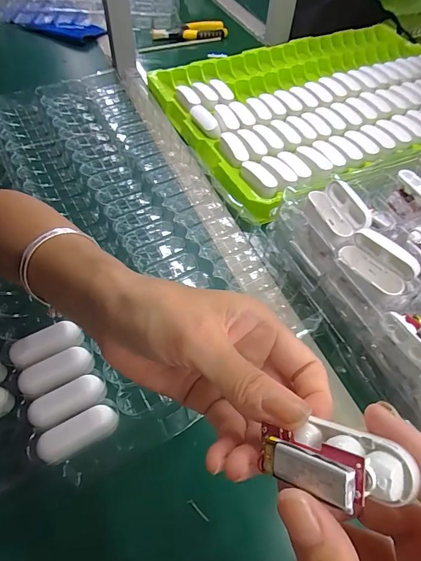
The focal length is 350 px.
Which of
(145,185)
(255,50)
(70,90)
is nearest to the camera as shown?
(145,185)

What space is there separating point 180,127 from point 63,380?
0.433 m

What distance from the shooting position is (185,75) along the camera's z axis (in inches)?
26.01

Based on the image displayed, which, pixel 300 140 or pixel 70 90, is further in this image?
pixel 70 90

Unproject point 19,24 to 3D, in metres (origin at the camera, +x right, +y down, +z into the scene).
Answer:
(-0.427, -0.572, 0.789)

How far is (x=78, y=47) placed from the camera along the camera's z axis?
74.4 cm

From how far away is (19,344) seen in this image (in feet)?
1.065

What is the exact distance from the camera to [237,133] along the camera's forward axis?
53.1cm

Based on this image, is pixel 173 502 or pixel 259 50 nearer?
pixel 173 502

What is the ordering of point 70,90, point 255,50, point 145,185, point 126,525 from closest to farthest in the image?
point 126,525
point 145,185
point 70,90
point 255,50

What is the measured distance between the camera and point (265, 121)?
0.554 meters

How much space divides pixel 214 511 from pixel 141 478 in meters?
0.066

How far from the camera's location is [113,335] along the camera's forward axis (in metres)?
0.190

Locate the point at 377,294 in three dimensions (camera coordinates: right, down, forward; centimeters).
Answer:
(15.0, 1.3, 31.7)

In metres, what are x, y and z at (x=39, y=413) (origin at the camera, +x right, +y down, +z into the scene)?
(-0.145, 0.112, 0.298)

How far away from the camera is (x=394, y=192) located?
16.68 inches

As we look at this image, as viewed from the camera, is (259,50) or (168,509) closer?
(168,509)

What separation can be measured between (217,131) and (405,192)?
272 millimetres

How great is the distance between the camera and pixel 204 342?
0.158m

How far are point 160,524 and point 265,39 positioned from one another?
2.980ft

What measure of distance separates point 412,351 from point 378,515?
197mm

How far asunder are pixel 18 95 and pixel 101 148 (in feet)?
0.628

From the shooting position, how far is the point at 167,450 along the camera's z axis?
0.308 m
